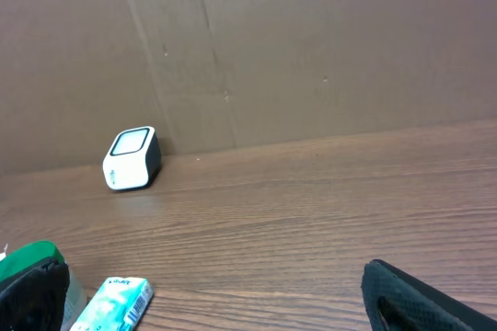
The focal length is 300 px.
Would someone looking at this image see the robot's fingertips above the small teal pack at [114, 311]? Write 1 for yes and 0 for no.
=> 1
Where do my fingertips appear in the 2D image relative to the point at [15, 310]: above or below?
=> above
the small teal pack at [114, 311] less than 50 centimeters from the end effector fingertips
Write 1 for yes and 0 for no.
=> 1
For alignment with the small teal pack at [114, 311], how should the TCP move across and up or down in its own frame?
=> 10.6 centimeters to the left, 18.2 centimeters down
